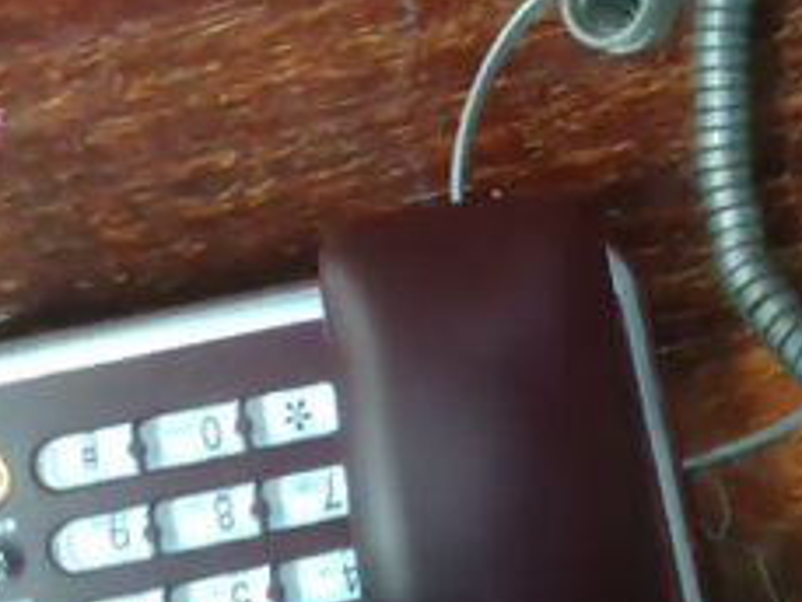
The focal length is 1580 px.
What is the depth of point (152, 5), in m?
0.36
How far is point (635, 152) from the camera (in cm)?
36.8
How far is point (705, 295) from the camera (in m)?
0.37
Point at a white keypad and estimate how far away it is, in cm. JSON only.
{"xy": [89, 460], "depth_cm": 34.3}
